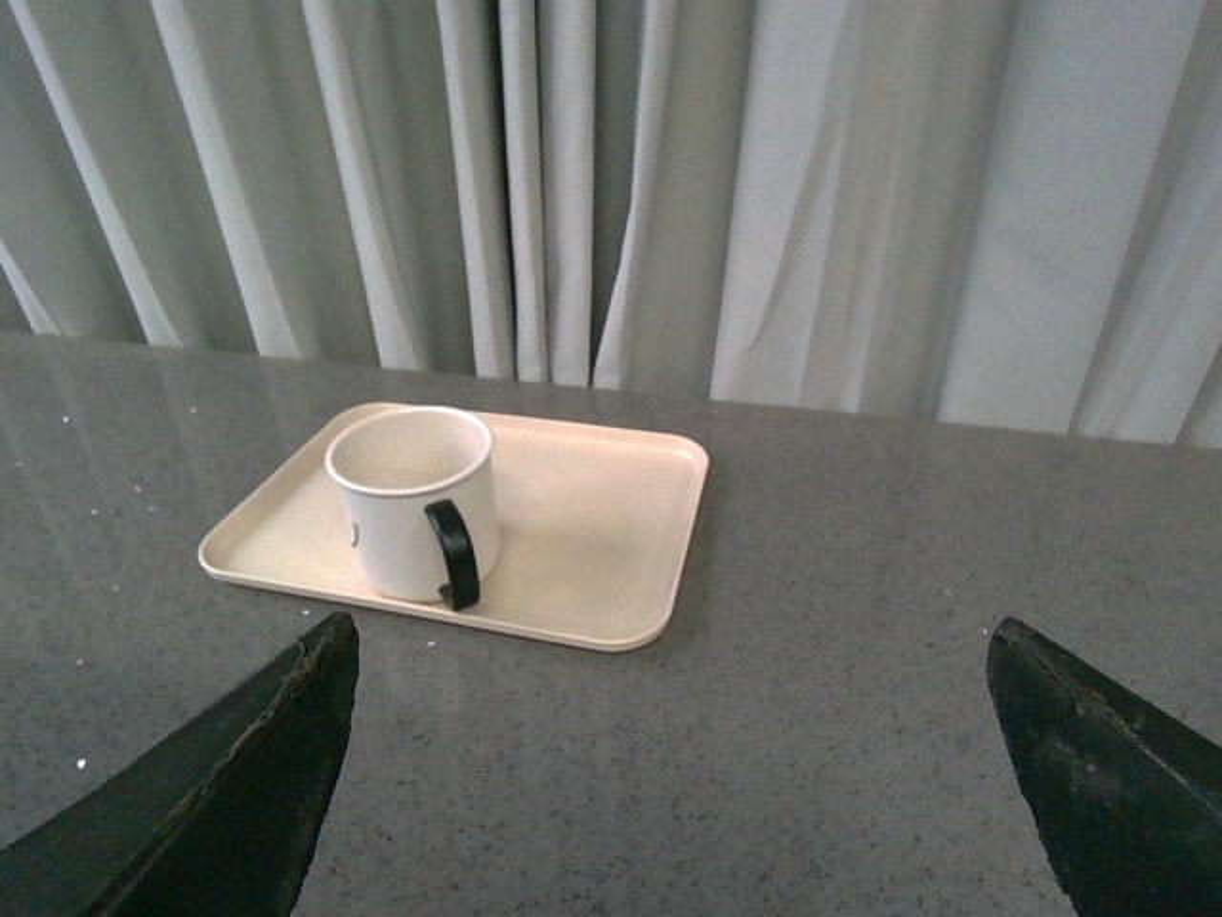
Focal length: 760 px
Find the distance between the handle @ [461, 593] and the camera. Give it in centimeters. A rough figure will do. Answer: 41 cm
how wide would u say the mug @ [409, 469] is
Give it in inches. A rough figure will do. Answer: 3 in
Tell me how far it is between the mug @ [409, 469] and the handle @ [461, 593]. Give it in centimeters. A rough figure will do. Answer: 11 cm
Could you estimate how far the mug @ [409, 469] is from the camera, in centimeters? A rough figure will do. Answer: 48 cm
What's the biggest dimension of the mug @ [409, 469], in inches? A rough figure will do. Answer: 5 in
